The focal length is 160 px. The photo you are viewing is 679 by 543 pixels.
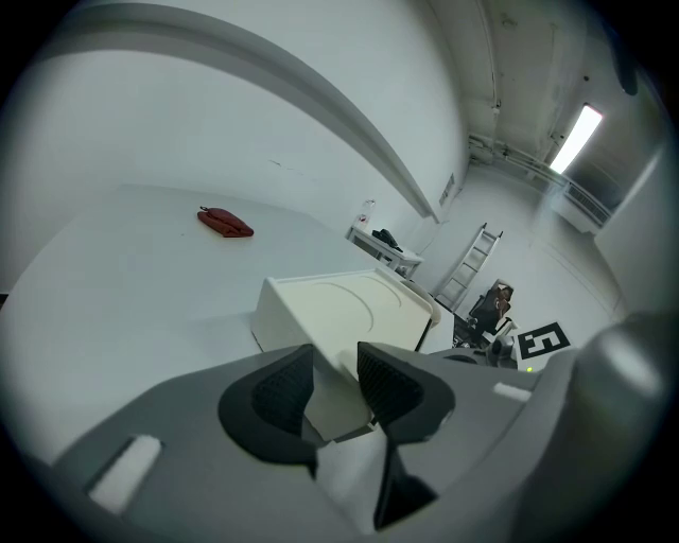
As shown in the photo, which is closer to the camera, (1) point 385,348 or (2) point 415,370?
(2) point 415,370

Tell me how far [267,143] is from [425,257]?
340.1 centimetres

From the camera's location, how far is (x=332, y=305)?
16.3 cm

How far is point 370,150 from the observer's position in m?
1.101

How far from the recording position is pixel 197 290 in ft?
0.597

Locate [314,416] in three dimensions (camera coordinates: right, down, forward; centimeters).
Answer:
(-1.9, 12.1, 10.3)

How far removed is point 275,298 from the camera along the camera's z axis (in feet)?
0.421

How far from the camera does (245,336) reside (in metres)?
0.164

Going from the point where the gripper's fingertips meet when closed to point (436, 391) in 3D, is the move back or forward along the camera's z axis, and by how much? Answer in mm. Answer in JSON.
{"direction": "back", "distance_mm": 64}

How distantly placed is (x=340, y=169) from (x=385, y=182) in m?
0.614

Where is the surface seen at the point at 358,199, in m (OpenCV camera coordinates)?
(0.176, -0.617, 1.348)

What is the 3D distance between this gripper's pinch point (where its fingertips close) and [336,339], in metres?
0.016

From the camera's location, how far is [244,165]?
667 mm

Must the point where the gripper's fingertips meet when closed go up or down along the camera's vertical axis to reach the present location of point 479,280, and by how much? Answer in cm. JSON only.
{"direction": "down", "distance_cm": 16.2}

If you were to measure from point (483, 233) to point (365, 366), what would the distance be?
3758mm

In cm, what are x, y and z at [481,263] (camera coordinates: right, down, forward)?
(275.6, -11.1, 248.7)

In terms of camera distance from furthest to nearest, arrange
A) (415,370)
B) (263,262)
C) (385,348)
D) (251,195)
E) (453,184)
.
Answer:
(453,184), (251,195), (263,262), (385,348), (415,370)

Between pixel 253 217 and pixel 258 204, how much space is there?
1.006 feet

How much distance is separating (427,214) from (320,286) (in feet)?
9.889

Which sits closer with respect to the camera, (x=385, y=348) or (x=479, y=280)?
(x=385, y=348)

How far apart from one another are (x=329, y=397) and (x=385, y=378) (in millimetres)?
56

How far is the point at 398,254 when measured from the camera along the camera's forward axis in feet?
3.994

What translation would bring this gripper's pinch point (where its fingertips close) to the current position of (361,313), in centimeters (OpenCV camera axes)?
(1.8, -0.4, 6.3)

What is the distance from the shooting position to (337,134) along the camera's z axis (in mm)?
871

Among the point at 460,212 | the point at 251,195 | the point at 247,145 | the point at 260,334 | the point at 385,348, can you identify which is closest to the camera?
the point at 385,348

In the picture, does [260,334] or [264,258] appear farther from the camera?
[264,258]

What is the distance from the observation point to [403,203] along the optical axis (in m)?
1.862
